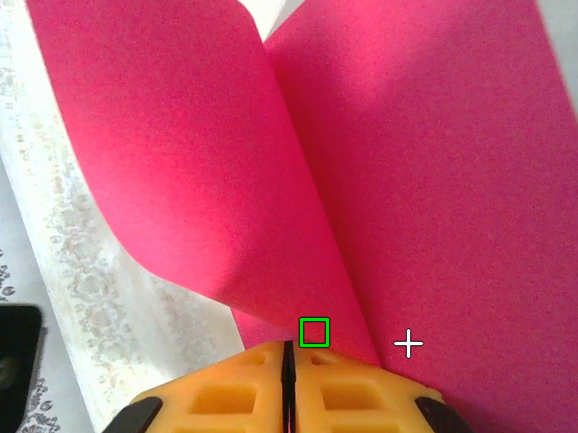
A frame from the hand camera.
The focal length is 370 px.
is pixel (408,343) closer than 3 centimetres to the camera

no

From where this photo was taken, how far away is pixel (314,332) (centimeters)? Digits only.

7.6

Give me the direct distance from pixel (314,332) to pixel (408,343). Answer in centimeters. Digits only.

1.9

